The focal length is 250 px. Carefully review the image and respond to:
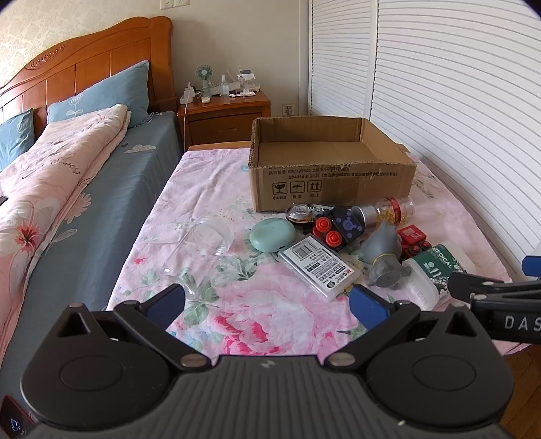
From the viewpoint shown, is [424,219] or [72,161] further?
[72,161]

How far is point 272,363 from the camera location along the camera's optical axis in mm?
59

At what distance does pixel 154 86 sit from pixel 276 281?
1.322 metres

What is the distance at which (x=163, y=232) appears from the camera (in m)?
0.351

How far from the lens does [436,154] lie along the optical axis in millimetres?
555

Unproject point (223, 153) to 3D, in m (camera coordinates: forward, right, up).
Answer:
(0.537, -0.098, 0.166)

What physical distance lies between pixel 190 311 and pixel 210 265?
2.69 inches

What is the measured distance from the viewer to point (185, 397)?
0.148 feet

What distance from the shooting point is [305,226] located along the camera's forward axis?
338 mm

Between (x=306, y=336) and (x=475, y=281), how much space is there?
6.48 inches

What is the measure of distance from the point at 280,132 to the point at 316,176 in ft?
0.783

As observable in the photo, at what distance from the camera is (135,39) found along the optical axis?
951mm

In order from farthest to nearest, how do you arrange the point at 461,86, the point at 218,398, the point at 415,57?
1. the point at 415,57
2. the point at 461,86
3. the point at 218,398

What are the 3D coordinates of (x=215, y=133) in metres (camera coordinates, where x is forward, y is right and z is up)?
(1.193, -0.263, 0.474)

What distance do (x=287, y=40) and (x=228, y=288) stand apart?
1556 millimetres

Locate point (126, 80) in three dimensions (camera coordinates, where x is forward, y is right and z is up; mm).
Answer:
(955, -696, 733)

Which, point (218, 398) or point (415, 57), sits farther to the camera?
point (415, 57)

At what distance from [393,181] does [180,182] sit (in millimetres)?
372

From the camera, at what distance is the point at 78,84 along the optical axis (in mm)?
975

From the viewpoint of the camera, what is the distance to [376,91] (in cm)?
74.7

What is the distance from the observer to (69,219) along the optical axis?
0.524 m

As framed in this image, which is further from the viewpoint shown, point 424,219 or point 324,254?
point 424,219

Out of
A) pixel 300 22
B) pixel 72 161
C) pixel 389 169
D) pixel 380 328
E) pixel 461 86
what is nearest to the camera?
pixel 380 328
